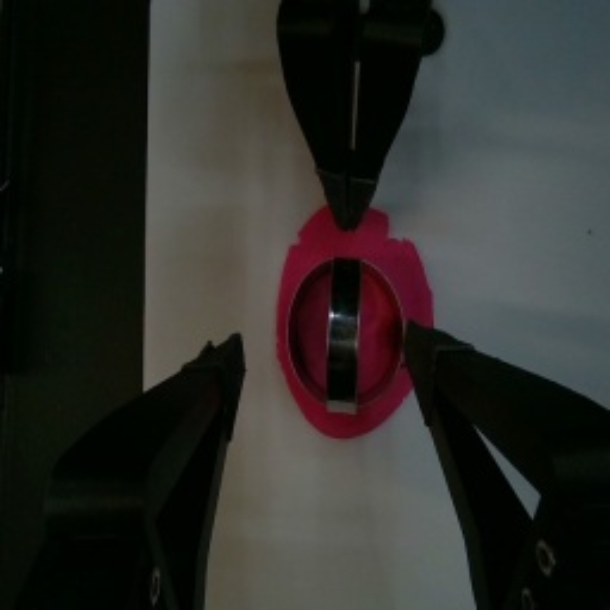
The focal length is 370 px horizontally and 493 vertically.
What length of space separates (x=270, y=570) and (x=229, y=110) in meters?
0.219

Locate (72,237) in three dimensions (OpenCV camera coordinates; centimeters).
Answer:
(-15.9, -3.6, 25.5)

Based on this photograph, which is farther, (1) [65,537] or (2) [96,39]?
(2) [96,39]

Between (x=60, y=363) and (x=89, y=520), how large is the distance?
220 millimetres

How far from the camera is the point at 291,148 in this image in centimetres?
23.7

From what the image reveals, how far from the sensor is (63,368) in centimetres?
25.1

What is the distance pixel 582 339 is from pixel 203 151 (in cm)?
24.3

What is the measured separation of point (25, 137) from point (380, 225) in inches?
10.00

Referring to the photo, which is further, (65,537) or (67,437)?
(67,437)

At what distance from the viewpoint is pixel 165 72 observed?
25.1 cm

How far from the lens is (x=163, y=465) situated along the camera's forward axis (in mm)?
79

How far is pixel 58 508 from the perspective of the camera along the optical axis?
70 mm

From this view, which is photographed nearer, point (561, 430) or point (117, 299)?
point (561, 430)

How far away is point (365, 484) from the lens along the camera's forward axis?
0.728 feet

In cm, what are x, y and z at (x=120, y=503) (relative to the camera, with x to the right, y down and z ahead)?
(-3.5, 2.8, 7.0)

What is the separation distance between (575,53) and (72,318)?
0.340m

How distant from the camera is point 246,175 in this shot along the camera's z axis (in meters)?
0.239

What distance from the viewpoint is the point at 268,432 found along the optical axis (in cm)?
23.1

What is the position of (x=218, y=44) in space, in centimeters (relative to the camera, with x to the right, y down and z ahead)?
(-5.6, -13.1, 24.6)

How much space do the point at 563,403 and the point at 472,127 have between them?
17.6 cm

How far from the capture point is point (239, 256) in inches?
9.36
